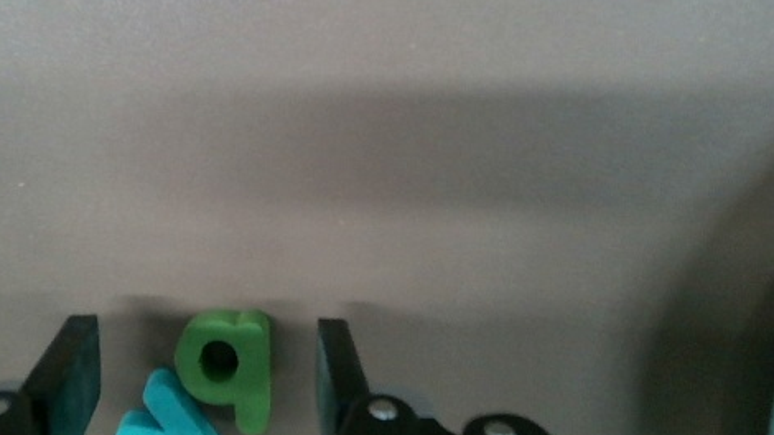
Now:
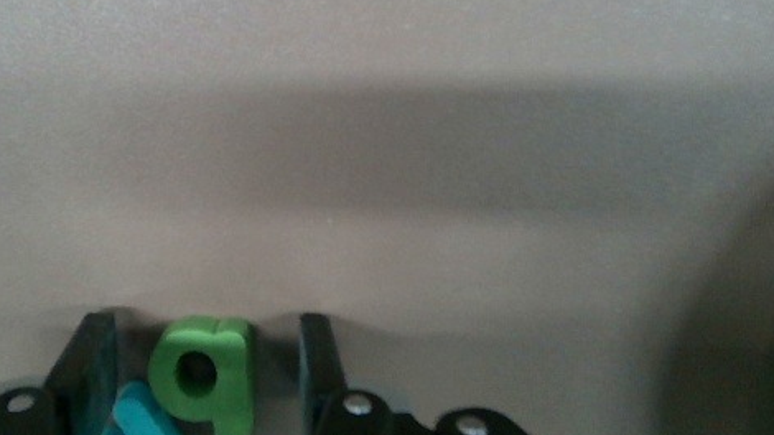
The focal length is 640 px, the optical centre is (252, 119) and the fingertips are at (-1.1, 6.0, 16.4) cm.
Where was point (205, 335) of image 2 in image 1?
[227, 326]
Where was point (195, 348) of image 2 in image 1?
[217, 337]
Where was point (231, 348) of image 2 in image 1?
[251, 338]
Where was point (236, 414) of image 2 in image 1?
[255, 398]
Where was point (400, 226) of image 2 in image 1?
[407, 227]
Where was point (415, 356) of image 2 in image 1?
[421, 347]
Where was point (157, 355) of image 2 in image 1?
[183, 343]
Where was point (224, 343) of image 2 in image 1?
[244, 333]
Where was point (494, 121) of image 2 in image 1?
[492, 131]
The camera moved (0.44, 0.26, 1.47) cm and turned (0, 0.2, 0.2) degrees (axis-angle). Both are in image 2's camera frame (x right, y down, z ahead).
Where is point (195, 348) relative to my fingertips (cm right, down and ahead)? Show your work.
In image 1: (217, 337)
Lens distortion: small
Without the rotation = (217, 337) rotated by (0, -0.2, -0.2) degrees = (216, 337)
Disparity in x = 216 - 195 = 21 px
Pixels from centre = 216 - 252 = -36 px
Depth = (focal length · move right - pixels from centre · move ahead) / disparity = (640 · 0.44 - (-36) · 1.47) / 21 = (281.6 - (-52.92)) / 21 = 334.52 / 21 = 15.9 cm
Right of the camera = (x - centre x) · depth / focal length = (195 - 252) · 15.9 / 640 = -1.4 cm
Down from the camera = (y - centre y) · depth / focal length = (348 - 119) · 15.9 / 640 = 5.7 cm
Offset = (right, down, depth) - fingertips = (-1.4, 5.7, 15.9) - (-1.1, 6.0, 16.4) = (-0.3, -0.3, -0.5) cm
Would the fingertips close on that exact spot? yes
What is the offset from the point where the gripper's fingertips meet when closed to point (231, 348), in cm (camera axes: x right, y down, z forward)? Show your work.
In image 1: (251, 338)
Lens distortion: small
Without the rotation = (251, 338) rotated by (0, -0.2, -0.2) degrees = (250, 338)
Disparity in x = 250 - 231 = 19 px
Pixels from centre = 250 - 252 = -2 px
Depth = (focal length · move right - pixels from centre · move ahead) / disparity = (640 · 0.44 - (-2) · 1.47) / 19 = (281.6 - (-2.94)) / 19 = 284.54 / 19 = 15.0 cm
Right of the camera = (x - centre x) · depth / focal length = (231 - 252) · 15.0 / 640 = -0.5 cm
Down from the camera = (y - centre y) · depth / focal length = (348 - 119) · 15.0 / 640 = 5.4 cm
Offset = (right, down, depth) - fingertips = (-0.5, 5.4, 15.0) - (-1.1, 6.0, 16.4) = (0.6, -0.6, -1.4) cm
Would the fingertips close on that exact spot? yes
